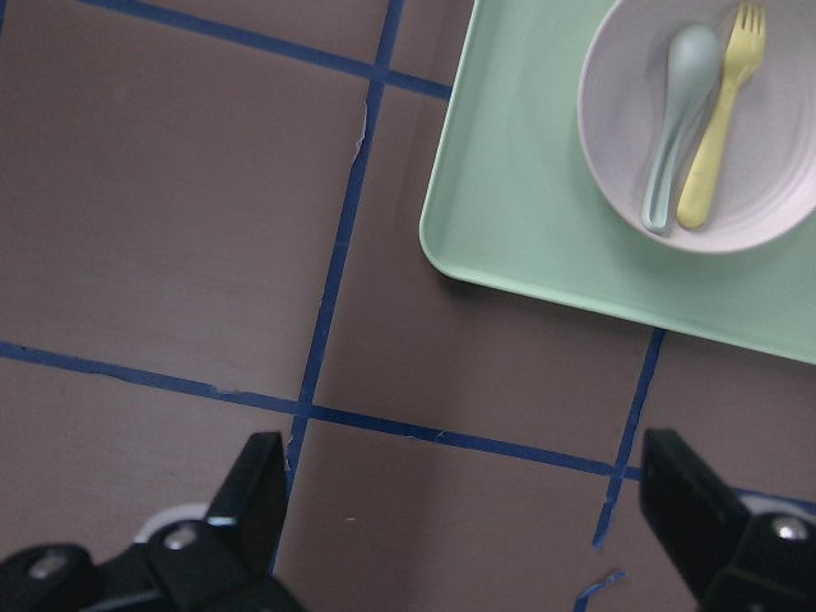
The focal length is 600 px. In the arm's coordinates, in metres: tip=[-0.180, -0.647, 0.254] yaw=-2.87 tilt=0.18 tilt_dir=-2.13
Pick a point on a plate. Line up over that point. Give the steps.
Plate: at (766, 190)
Where the gripper would land: (395, 329)
Gap right in the picture ≈ 0.261 m
Gap up in the picture ≈ 0.092 m
Picture right, in the arm's axes = (cos(yaw), sin(yaw)) = (cos(-2.87), sin(-2.87)) = (-0.963, -0.268)
Picture up, in the arm's axes = (-sin(yaw), cos(yaw)) = (0.268, -0.963)
Move = gap right · picture right + gap up · picture up = 0.261 · (-0.963, -0.268) + 0.092 · (0.268, -0.963) = (-0.227, -0.159) m
Goal = tip + move = (-0.180, -0.647) + (-0.227, -0.159) = (-0.407, -0.806) m
Distance to move = √((-0.227)² + (-0.159)²) = 0.277 m
Lined up before moving (within 0.02 m)? 0.277 ≥ 0.02, so no
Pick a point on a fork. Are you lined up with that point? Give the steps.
Fork: at (746, 45)
Where the gripper would land: (395, 329)
Gap right in the picture ≈ 0.234 m
Gap up in the picture ≈ 0.186 m
Picture right, in the arm's axes = (cos(yaw), sin(yaw)) = (cos(-2.87), sin(-2.87)) = (-0.963, -0.268)
Picture up, in the arm's axes = (-sin(yaw), cos(yaw)) = (0.268, -0.963)
Move = gap right · picture right + gap up · picture up = 0.234 · (-0.963, -0.268) + 0.186 · (0.268, -0.963) = (-0.175, -0.242) m
Goal = tip + move = (-0.180, -0.647) + (-0.175, -0.242) = (-0.355, -0.889) m
Distance to move = √((-0.175)² + (-0.242)²) = 0.299 m
Lined up (within 0.02 m)? 0.299 ≥ 0.02, so no
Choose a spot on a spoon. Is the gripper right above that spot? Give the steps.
Spoon: at (695, 56)
Where the gripper would land: (395, 329)
Gap right in the picture ≈ 0.198 m
Gap up in the picture ≈ 0.176 m
Picture right, in the arm's axes = (cos(yaw), sin(yaw)) = (cos(-2.87), sin(-2.87)) = (-0.963, -0.268)
Picture up, in the arm's axes = (-sin(yaw), cos(yaw)) = (0.268, -0.963)
Move = gap right · picture right + gap up · picture up = 0.198 · (-0.963, -0.268) + 0.176 · (0.268, -0.963) = (-0.144, -0.223) m
Goal = tip + move = (-0.180, -0.647) + (-0.144, -0.223) = (-0.324, -0.870) m
Distance to move = √((-0.144)² + (-0.223)²) = 0.265 m
Lined up (within 0.02 m)? 0.265 ≥ 0.02, so no
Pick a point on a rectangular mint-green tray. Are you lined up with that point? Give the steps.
Rectangular mint-green tray: at (517, 216)
Where the gripper would land: (395, 329)
Gap right in the picture ≈ 0.085 m
Gap up in the picture ≈ 0.076 m
Picture right, in the arm's axes = (cos(yaw), sin(yaw)) = (cos(-2.87), sin(-2.87)) = (-0.963, -0.268)
Picture up, in the arm's axes = (-sin(yaw), cos(yaw)) = (0.268, -0.963)
Move = gap right · picture right + gap up · picture up = 0.085 · (-0.963, -0.268) + 0.076 · (0.268, -0.963) = (-0.061, -0.096) m
Goal = tip + move = (-0.180, -0.647) + (-0.061, -0.096) = (-0.241, -0.743) m
Distance to move = √((-0.061)² + (-0.096)²) = 0.114 m
Lined up (within 0.02 m)? 0.114 ≥ 0.02, so no
